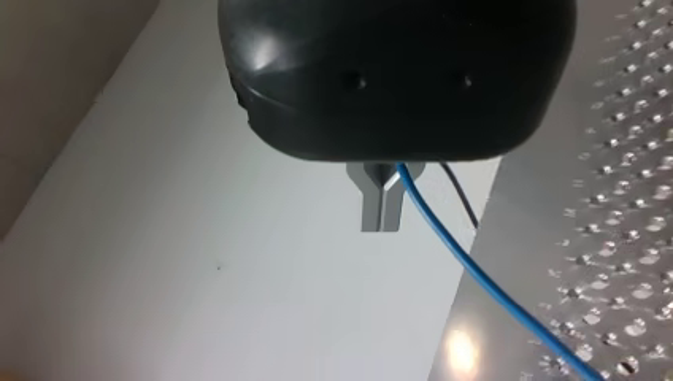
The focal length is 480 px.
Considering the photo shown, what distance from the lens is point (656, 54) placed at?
1.026 feet

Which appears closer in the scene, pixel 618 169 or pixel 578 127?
pixel 618 169

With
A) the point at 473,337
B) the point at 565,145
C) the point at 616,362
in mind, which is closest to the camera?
the point at 616,362

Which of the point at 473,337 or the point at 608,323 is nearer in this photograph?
the point at 608,323

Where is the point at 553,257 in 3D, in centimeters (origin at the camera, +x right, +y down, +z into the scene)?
(12.1, 3.0, 27.8)

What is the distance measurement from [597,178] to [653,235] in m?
0.05

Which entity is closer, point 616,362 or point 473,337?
point 616,362

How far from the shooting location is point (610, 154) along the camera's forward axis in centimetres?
29.4

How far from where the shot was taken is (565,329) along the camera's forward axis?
0.842 feet

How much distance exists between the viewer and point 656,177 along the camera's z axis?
275 millimetres

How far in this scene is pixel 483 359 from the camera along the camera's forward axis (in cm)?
26.7

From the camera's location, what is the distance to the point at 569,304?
262 millimetres

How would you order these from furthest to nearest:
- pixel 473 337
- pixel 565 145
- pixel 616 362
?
pixel 565 145, pixel 473 337, pixel 616 362

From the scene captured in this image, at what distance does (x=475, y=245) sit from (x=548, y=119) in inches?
4.01

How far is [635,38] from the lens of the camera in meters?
0.33

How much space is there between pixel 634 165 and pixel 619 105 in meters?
0.05

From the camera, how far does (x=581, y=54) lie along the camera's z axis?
0.34 m

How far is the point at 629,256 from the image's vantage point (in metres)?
0.26

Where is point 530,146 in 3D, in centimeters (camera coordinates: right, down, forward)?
(12.5, -3.9, 32.1)

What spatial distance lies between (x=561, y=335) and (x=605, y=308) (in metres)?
0.03

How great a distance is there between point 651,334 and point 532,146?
13.3 centimetres

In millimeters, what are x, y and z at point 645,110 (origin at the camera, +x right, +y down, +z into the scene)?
(187, -59, 298)

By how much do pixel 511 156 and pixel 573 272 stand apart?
0.09 m
